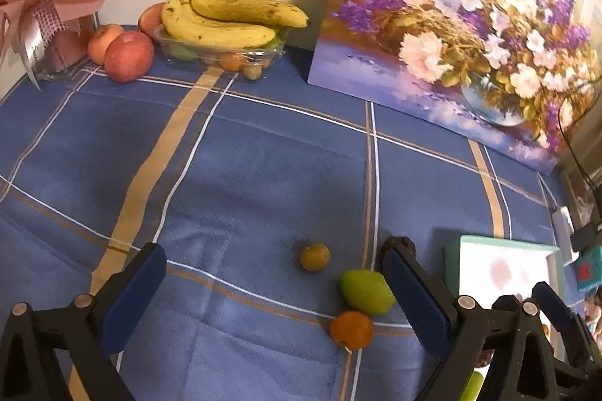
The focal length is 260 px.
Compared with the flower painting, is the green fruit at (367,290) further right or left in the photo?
left
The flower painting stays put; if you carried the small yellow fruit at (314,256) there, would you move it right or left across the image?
right
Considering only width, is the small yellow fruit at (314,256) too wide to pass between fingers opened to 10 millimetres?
yes
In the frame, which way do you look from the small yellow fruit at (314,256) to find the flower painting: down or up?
up
